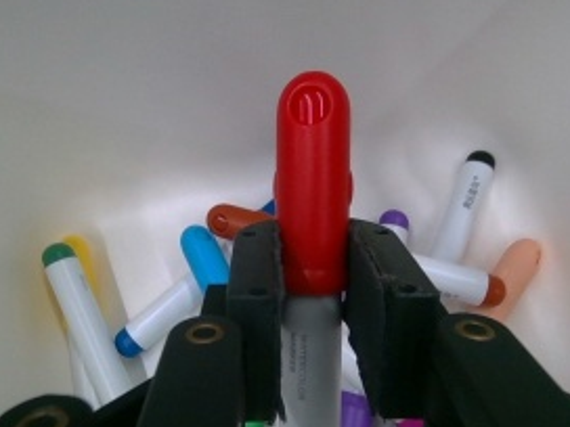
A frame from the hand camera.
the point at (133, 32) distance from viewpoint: 156 mm.
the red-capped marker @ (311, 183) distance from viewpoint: 96 mm.
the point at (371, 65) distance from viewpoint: 191 mm.
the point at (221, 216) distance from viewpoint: 212 mm.
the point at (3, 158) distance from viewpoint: 180 mm.
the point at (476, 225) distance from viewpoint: 229 mm.
